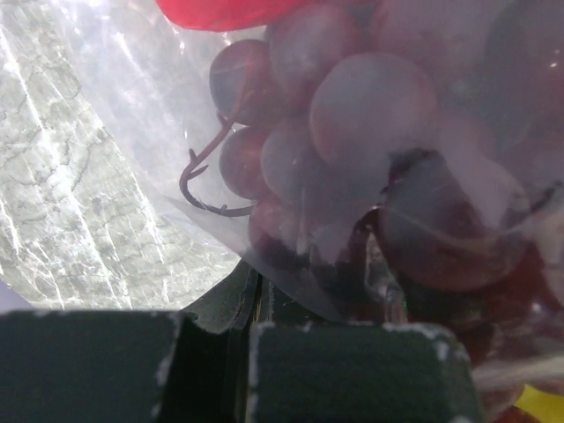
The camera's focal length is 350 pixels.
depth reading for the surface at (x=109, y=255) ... 18.6 cm
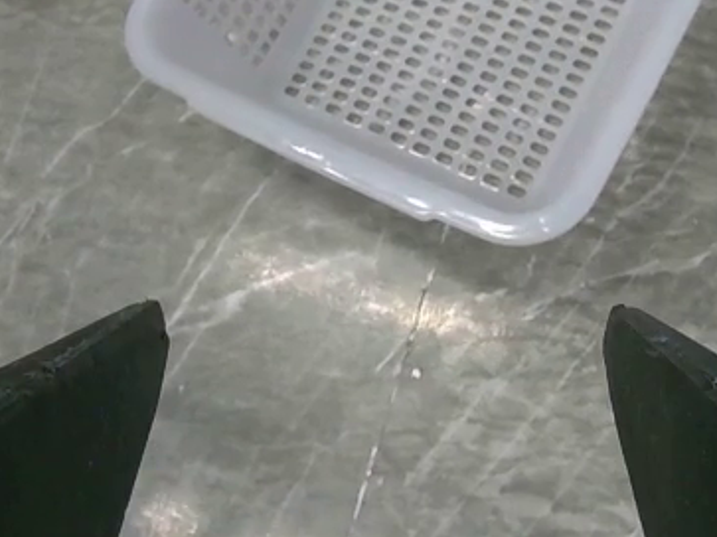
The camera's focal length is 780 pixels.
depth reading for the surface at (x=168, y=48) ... 41.9 cm
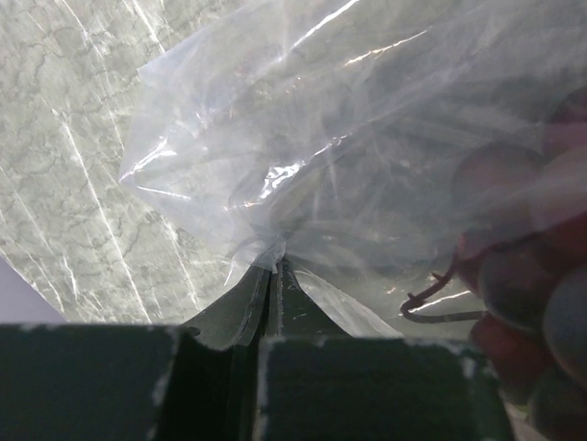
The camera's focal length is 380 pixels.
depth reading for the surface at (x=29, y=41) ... 12.3 cm
